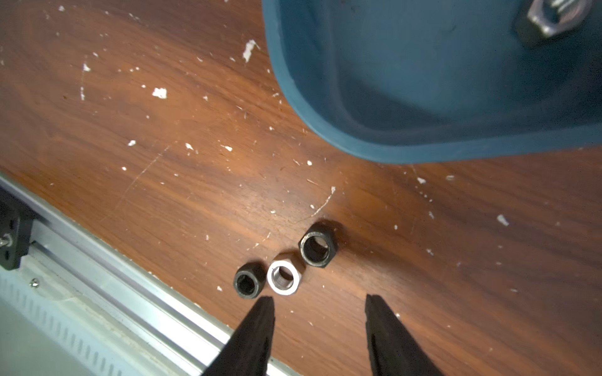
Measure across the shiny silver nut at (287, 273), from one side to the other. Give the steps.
Physical size: about 2.5 cm
Edges: (269, 267), (301, 278)
Size in pixels = sqrt((301 - 269)^2 + (278 - 267)^2) = 34 px
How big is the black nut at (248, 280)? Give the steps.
Physical size: about 2.4 cm
Edges: (233, 280), (265, 280)
Size in pixels = 265 - 233 = 32 px
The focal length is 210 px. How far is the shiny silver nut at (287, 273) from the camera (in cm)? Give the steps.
Depth = focal length * physical size / size in pixels = 210 * 2.5 / 34 = 15.4 cm
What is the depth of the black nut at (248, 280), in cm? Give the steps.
Depth = focal length * physical size / size in pixels = 210 * 2.4 / 32 = 15.8 cm
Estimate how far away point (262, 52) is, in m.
0.152
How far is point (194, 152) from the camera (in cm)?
17.2
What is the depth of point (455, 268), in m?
0.132
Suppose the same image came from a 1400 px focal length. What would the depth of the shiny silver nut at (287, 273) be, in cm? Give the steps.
Depth = focal length * physical size / size in pixels = 1400 * 2.5 / 34 = 102.9 cm
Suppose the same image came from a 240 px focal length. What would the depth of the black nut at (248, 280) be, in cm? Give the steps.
Depth = focal length * physical size / size in pixels = 240 * 2.4 / 32 = 18.0 cm
